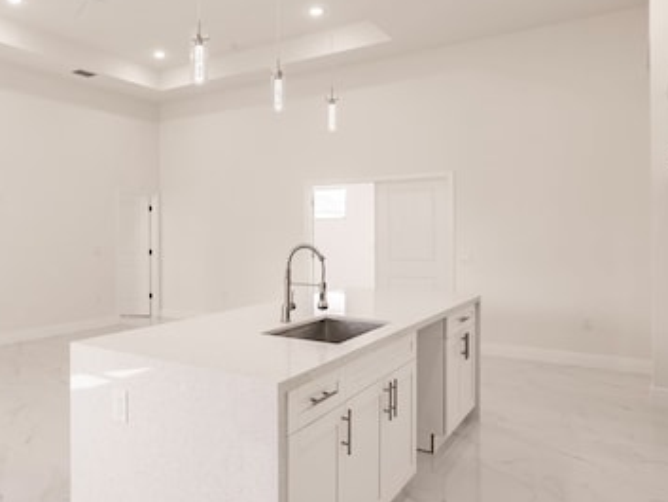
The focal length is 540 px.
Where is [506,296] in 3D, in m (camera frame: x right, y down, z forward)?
(1.72, 0.45, 6.17)

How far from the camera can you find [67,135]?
259 inches

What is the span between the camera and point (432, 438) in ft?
11.2

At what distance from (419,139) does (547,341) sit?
8.21 ft

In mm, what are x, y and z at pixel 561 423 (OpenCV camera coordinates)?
(1501, 1171, 4199)

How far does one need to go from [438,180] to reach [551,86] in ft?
4.68

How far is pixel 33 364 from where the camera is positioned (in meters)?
5.00

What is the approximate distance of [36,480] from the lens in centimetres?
274

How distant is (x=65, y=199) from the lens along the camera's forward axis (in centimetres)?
660

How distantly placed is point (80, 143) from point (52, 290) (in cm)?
201

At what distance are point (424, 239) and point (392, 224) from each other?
16.2 inches

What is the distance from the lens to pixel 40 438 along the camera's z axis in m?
3.28

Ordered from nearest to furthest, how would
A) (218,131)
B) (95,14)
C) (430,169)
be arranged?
(95,14)
(430,169)
(218,131)

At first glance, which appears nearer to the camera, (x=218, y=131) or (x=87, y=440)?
(x=87, y=440)

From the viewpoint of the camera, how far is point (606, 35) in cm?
570

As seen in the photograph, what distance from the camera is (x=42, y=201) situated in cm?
630

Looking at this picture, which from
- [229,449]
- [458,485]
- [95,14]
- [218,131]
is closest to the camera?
[229,449]

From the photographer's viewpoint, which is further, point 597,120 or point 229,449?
point 597,120

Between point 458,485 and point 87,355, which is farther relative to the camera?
point 458,485

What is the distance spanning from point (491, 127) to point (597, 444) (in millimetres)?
3422

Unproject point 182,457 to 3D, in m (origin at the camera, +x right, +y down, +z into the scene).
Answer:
(-0.52, 0.70, 1.83)

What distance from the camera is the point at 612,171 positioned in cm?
575

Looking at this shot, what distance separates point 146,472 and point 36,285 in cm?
532
